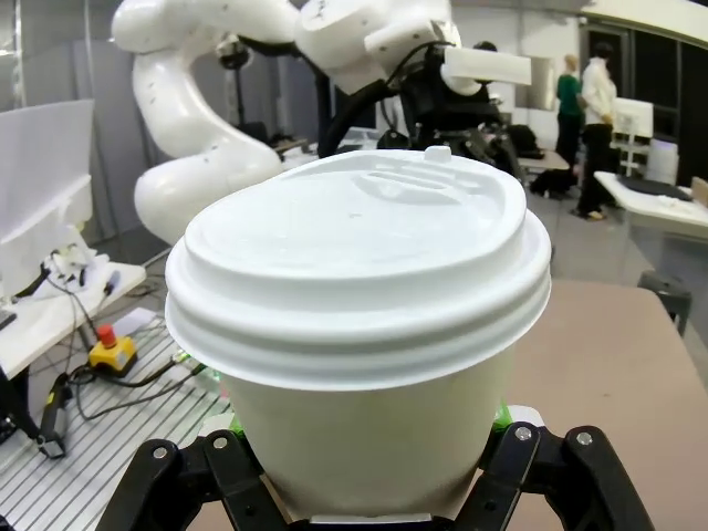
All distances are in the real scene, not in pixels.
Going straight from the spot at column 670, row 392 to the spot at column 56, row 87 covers 165.2 inches.
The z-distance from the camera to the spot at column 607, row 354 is 19.0 inches.
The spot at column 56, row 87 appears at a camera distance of 103.0 inches.
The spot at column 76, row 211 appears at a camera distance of 36.2 inches.
